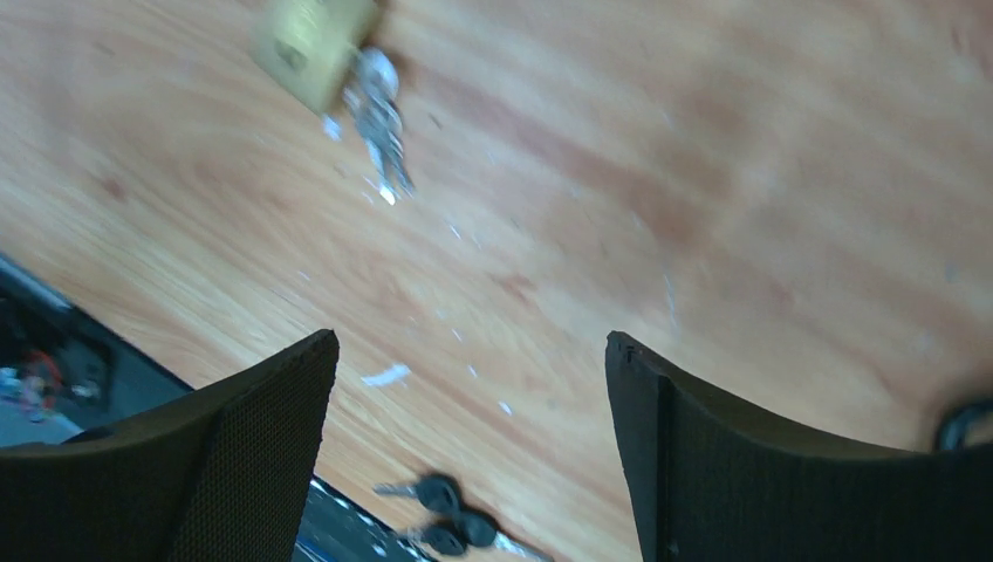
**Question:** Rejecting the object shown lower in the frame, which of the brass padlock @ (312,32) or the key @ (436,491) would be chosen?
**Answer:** The brass padlock

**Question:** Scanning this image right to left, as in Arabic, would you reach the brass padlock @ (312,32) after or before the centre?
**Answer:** After

